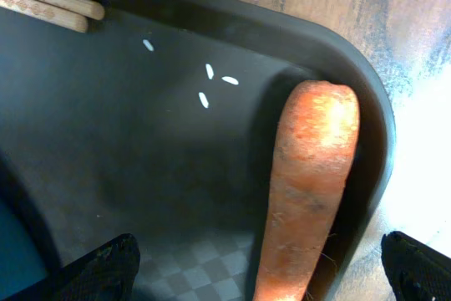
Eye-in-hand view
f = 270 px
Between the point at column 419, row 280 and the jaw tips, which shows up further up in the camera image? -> In the camera image, the jaw tips appear further up.
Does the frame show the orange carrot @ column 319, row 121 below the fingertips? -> No.
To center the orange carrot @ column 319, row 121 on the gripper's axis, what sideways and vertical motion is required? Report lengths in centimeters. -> Aligning the claw with the orange carrot @ column 319, row 121 in the gripper's frame takes 2.0cm to the right and 4.2cm up.
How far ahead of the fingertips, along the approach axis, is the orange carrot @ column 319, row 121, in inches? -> The orange carrot @ column 319, row 121: 0.5in.
